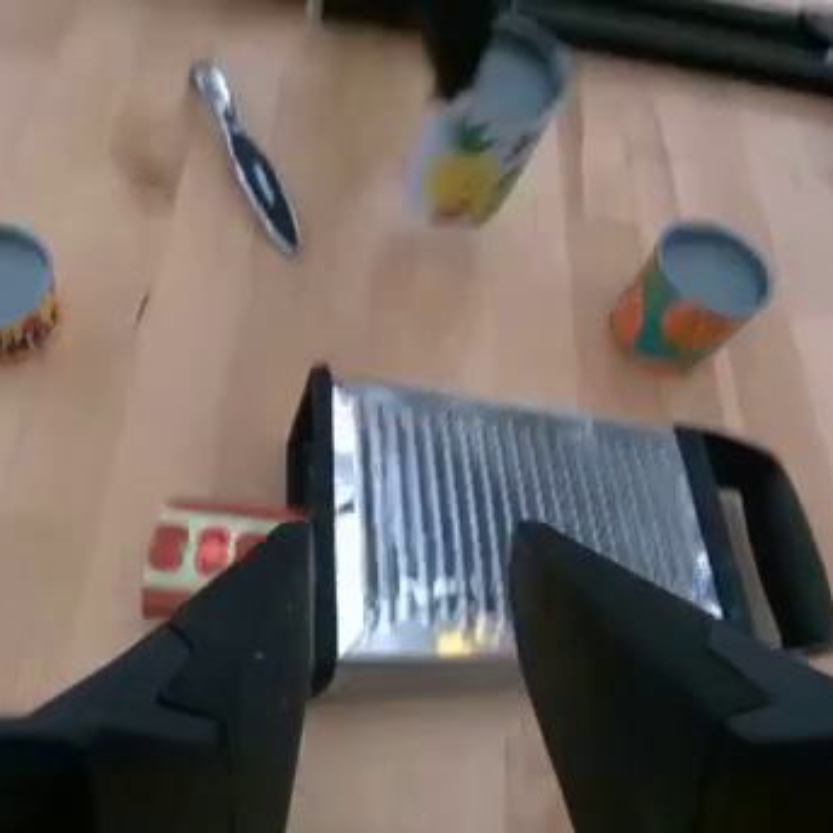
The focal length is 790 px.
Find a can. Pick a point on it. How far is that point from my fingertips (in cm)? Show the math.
Where the fingertips would meet: at (418, 566), depth ~ 10.9 cm
Can: at (696, 291), depth ~ 40.2 cm
Ahead = object depth - fingertip depth = 40.2 - 10.9 = 29.3 cm
Right of the fingertips ~ 17.1 cm
Down from the fingertips ~ -9.0 cm
Distance = sqrt(ahead**2 + right**2 + down**2) = sqrt(29.3**2 + 17.1**2 + (-9.0)**2) = 35.1 cm
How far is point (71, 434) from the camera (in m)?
0.375
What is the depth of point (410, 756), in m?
0.328
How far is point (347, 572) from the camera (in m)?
0.283
